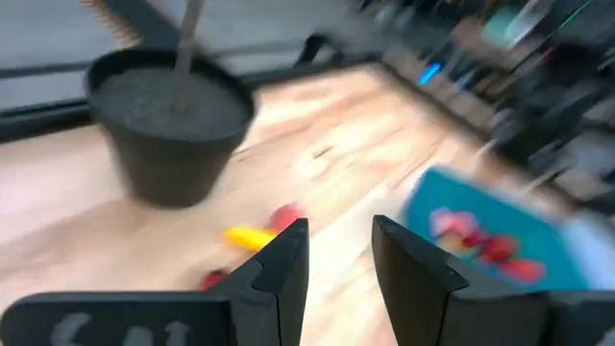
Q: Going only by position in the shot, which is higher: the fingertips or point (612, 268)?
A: the fingertips
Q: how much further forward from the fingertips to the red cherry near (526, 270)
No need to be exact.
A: ~19 centimeters
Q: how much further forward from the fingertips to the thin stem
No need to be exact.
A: ~14 centimeters
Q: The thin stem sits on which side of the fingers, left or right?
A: left
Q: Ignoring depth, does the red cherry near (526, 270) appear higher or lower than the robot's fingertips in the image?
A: lower
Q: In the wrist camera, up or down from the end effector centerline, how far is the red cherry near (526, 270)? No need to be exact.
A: 16 centimeters down
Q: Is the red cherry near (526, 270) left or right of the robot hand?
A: right
